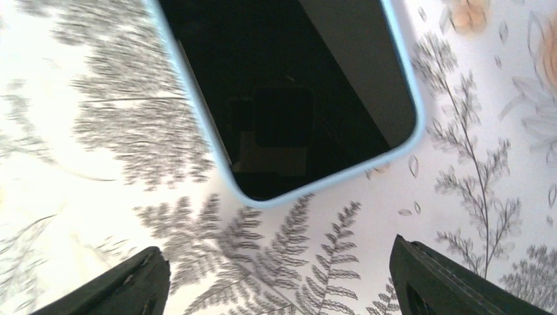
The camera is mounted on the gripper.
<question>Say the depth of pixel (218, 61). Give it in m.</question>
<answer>approximately 0.103m</answer>
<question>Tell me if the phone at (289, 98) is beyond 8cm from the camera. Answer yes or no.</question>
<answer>yes</answer>
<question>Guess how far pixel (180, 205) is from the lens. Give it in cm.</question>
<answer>approximately 11.4cm</answer>
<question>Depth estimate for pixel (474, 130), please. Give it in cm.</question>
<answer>approximately 11.4cm</answer>
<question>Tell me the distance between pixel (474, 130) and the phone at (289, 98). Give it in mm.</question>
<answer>approximately 77mm</answer>
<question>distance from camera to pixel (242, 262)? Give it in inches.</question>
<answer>approximately 4.7in</answer>
